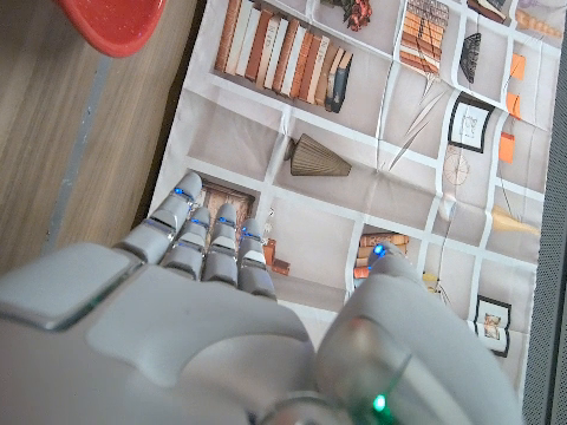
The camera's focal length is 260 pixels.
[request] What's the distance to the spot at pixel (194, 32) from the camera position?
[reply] 18.3 in
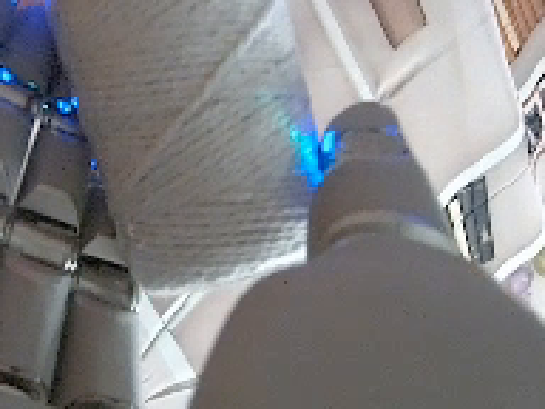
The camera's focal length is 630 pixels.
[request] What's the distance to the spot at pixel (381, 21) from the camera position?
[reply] 29.7 in
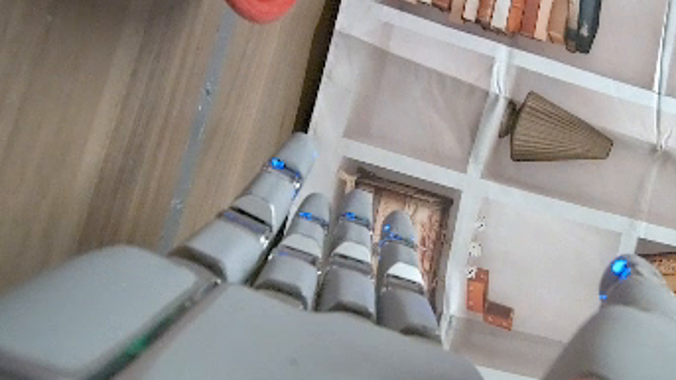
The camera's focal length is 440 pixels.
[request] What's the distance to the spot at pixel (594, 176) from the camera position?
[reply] 18.2 in
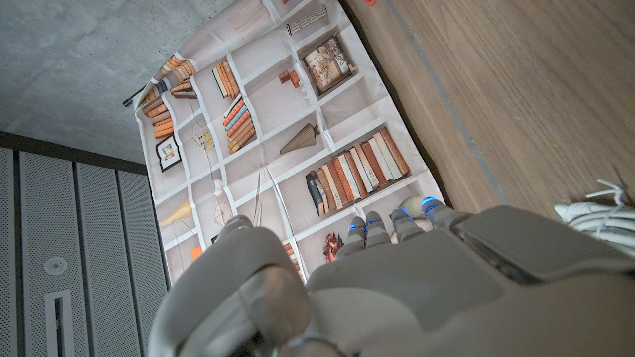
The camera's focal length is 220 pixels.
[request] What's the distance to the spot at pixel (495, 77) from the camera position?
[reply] 8.7 in
